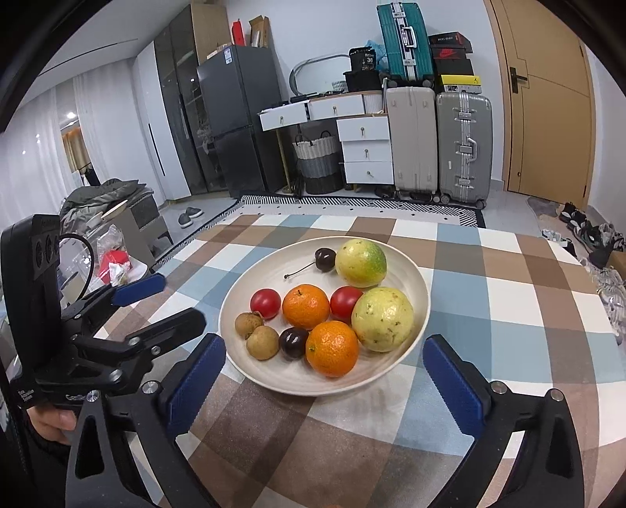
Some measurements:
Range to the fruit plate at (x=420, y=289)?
21.3 cm.
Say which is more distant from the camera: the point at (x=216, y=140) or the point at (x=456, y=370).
The point at (x=216, y=140).
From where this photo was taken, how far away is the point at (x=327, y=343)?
16.4 cm.
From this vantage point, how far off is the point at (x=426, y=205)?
146.8 cm.
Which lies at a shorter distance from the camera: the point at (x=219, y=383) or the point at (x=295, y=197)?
The point at (x=219, y=383).
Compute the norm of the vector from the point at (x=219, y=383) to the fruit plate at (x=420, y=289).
20.7 cm.
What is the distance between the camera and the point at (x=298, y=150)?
173.1 cm.
